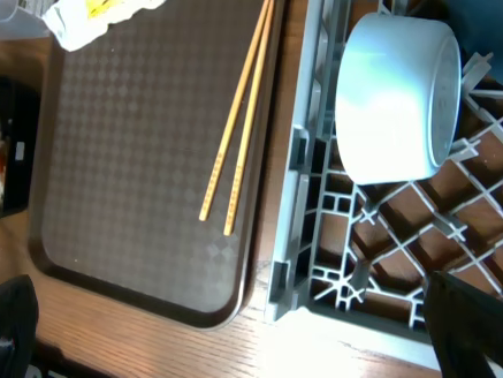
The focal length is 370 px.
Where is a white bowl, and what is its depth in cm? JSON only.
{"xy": [399, 95], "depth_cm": 20.4}
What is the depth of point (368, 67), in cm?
21.2
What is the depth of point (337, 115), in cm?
22.1
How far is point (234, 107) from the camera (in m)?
0.38
